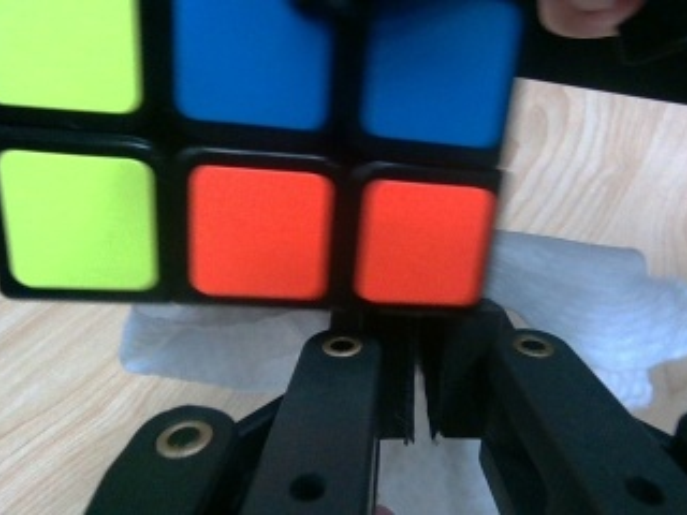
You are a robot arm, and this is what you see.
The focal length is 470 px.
Which of these two is further from the camera: point 82,389, point 74,237?
=> Point 82,389.
Quick one: depth of point 368,52?
=> 40 millimeters.
For this image, is point 544,458 less than 30 millimeters away from the camera? Return a boolean.
=> False
Estimate the depth separation of point 666,26 relative to point 181,481.
=> 21 millimeters.
What distance is there between point 651,230 and point 181,481?
=> 251 millimeters.
I'd like to know the distance between point 544,458 and point 74,237.
=> 64 millimeters.
In this picture, how far from the camera is point 651,230?
=> 231 millimeters.
